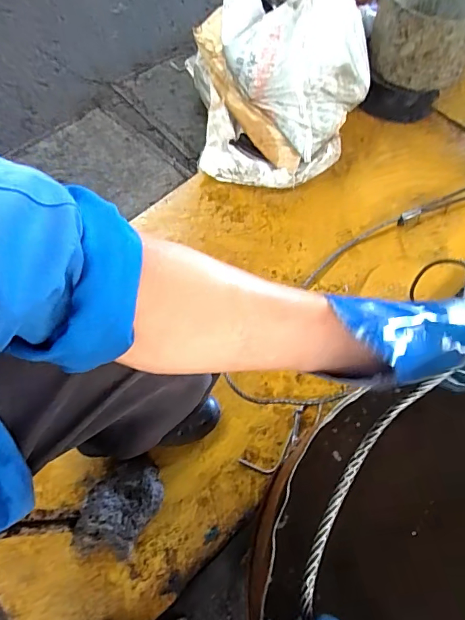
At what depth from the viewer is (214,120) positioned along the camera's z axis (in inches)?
44.56

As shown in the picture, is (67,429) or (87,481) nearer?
(67,429)

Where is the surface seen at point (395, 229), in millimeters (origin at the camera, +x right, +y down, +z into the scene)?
(409, -201, 1067)

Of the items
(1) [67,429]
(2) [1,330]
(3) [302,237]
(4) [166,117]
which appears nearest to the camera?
(2) [1,330]

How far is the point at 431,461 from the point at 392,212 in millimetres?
779

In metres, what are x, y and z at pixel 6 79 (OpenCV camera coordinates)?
(-0.650, -0.660, 1.277)

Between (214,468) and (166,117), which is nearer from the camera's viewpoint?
(214,468)

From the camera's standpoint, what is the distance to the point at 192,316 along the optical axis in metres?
0.329

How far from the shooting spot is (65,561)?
29.63 inches

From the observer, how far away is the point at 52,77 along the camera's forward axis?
1286 mm

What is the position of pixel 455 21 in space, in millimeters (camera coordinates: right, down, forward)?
(503, -648, 975)

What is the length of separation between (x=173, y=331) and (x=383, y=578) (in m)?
0.350

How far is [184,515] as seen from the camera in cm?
79.7

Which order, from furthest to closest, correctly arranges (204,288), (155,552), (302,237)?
(302,237), (155,552), (204,288)

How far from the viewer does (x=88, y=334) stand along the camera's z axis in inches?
11.24

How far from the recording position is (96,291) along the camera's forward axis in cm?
28.0

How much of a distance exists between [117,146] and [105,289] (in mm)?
1048

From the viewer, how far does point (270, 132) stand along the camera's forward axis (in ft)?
3.669

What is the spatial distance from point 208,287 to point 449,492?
373mm

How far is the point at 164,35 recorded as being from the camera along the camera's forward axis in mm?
1410

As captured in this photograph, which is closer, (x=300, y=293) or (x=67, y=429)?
(x=300, y=293)

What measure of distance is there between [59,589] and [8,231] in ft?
2.468

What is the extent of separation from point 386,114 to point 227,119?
506mm
